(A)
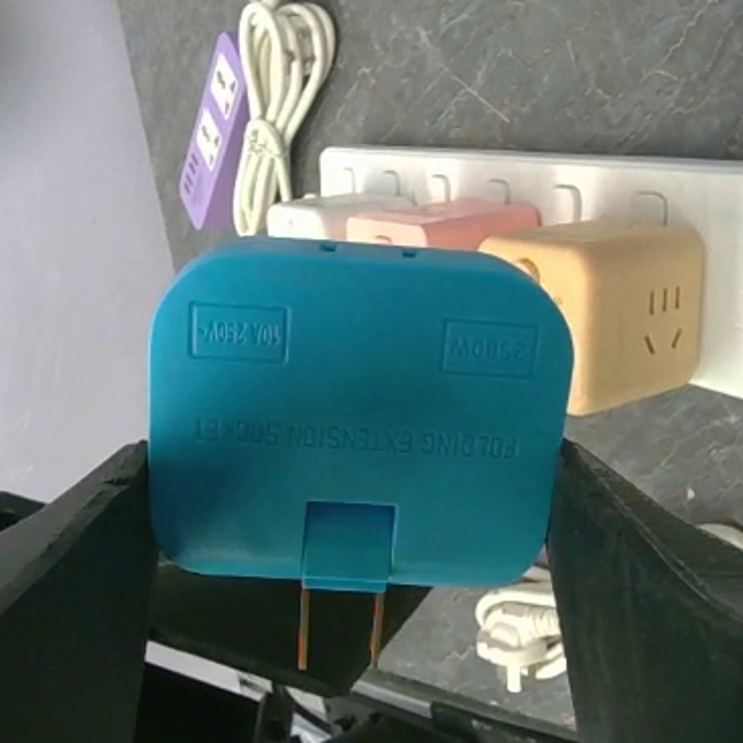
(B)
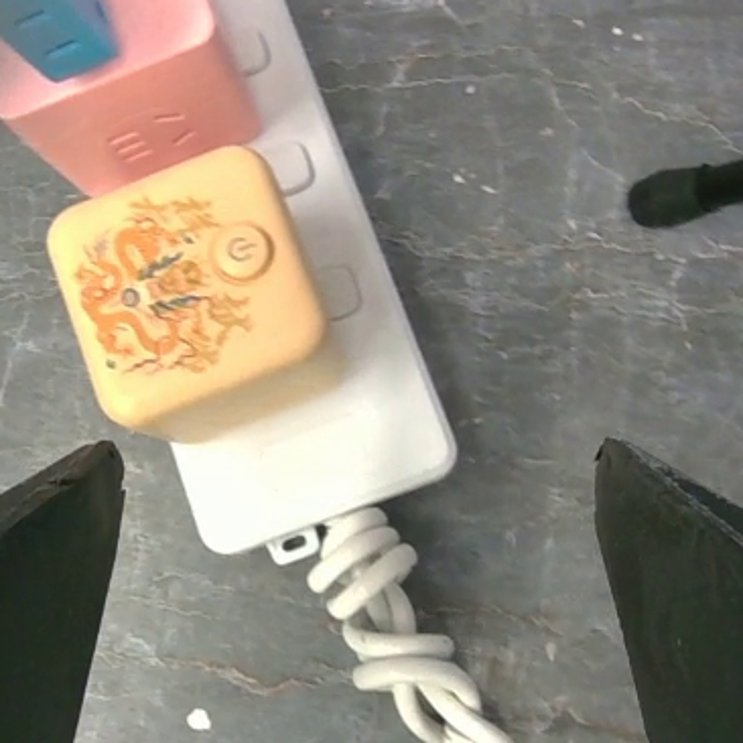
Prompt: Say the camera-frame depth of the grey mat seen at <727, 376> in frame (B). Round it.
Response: 28 centimetres.

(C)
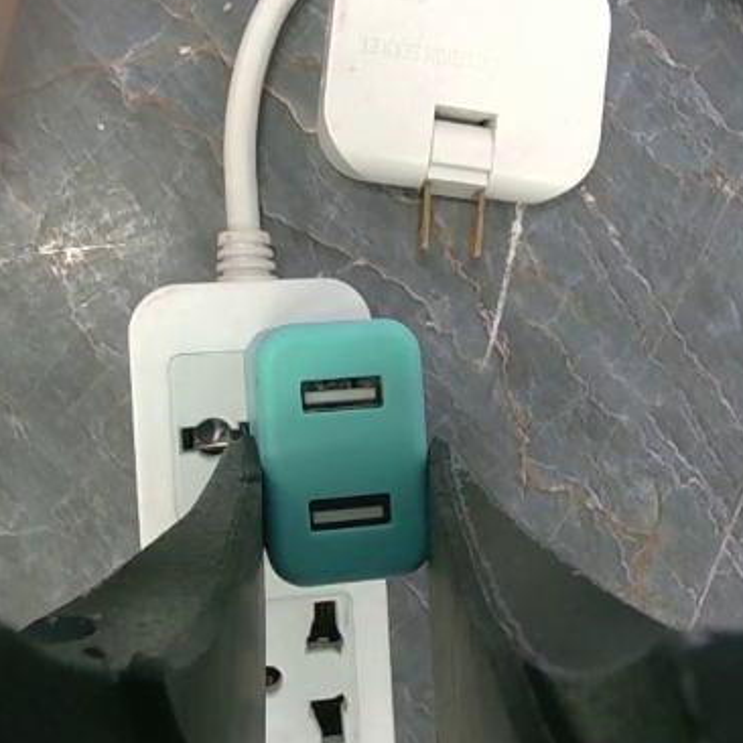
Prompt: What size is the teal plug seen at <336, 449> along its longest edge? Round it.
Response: 4 centimetres.

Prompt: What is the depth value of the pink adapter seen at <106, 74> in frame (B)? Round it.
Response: 21 centimetres.

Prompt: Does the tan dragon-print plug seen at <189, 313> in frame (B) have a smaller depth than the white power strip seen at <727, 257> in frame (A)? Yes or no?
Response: Yes.

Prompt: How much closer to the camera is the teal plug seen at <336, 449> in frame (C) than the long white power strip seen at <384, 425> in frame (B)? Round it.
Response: 12 centimetres.

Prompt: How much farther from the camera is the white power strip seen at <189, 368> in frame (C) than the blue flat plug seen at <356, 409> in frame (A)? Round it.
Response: 4 centimetres.

